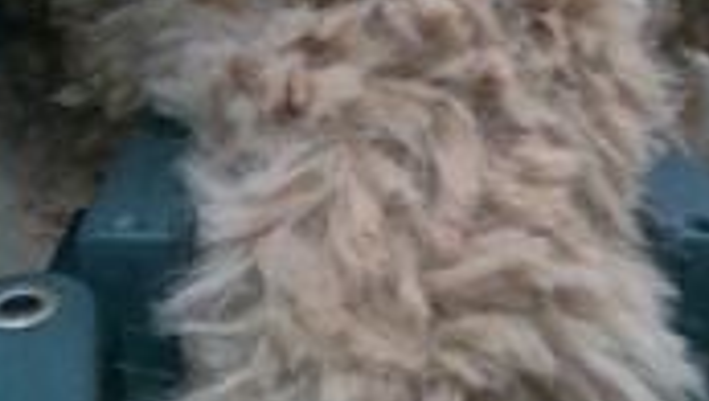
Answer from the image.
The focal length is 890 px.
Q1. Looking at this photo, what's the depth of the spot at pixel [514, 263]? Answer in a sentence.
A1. Judging by eye, the spot at pixel [514, 263] is 6.9 centimeters from the camera.

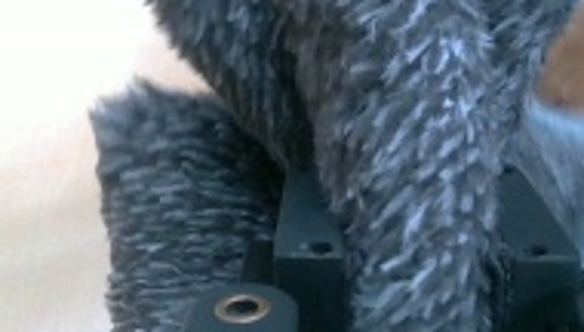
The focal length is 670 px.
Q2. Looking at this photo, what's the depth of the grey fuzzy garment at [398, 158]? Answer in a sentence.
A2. Judging by eye, the grey fuzzy garment at [398, 158] is 8.5 centimeters from the camera.

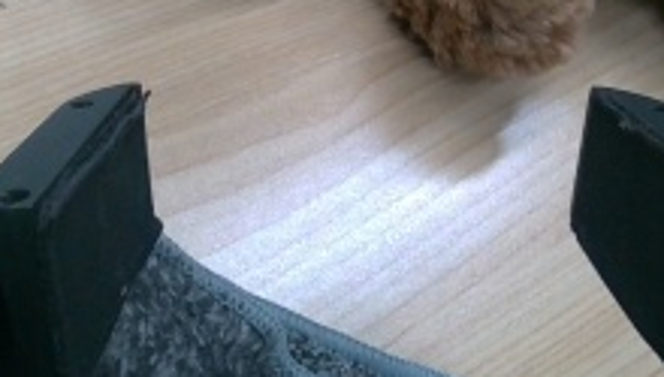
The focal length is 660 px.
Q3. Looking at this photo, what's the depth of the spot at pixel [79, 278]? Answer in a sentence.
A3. Judging by eye, the spot at pixel [79, 278] is 7.9 centimeters from the camera.

